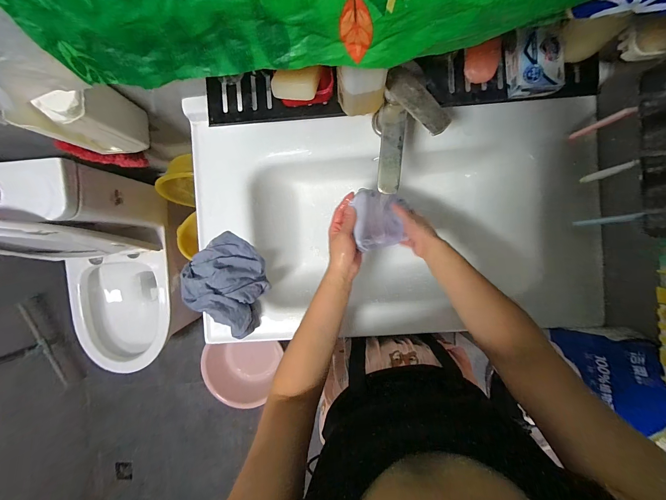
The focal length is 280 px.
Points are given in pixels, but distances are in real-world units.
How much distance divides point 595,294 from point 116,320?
1.48 m

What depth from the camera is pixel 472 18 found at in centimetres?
20.2

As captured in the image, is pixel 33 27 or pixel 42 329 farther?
pixel 42 329

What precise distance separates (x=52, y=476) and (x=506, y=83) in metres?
2.10

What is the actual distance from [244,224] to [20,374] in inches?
50.26

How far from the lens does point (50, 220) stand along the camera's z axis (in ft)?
2.22

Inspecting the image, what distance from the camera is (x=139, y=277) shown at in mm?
1191

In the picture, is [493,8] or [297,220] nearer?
[493,8]

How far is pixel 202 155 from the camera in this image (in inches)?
23.68

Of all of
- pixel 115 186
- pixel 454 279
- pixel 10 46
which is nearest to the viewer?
pixel 10 46

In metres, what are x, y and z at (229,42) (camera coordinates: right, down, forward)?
(-0.081, -0.162, 0.222)

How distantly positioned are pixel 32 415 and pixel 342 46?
70.91 inches

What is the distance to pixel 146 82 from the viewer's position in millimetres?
251

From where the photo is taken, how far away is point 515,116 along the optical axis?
58.0 centimetres

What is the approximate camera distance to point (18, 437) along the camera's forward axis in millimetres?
1157

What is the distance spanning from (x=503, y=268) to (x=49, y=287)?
171.7 cm

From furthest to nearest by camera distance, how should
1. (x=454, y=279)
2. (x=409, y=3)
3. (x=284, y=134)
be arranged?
(x=284, y=134)
(x=454, y=279)
(x=409, y=3)

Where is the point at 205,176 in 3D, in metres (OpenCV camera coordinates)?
(-0.272, -0.156, 0.606)

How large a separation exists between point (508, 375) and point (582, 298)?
312mm

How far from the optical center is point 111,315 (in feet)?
3.61

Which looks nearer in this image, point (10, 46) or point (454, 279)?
point (10, 46)

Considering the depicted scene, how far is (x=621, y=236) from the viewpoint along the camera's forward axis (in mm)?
518

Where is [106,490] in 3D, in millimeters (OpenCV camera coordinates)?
(-1056, 1121, 1327)
